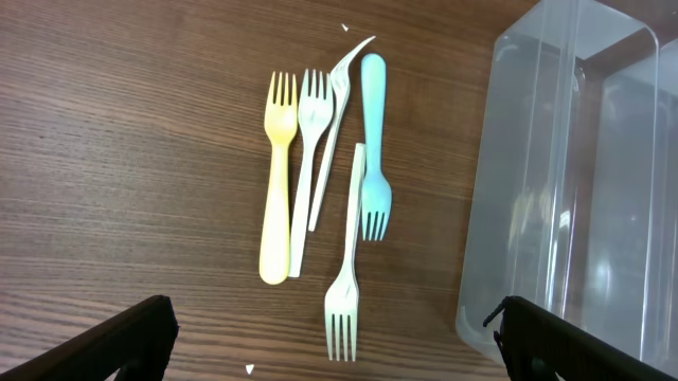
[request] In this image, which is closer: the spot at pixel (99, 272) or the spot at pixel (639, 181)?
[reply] the spot at pixel (99, 272)
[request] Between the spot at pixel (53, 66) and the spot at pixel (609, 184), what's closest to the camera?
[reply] the spot at pixel (53, 66)
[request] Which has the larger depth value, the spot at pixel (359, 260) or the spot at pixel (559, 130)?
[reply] the spot at pixel (359, 260)
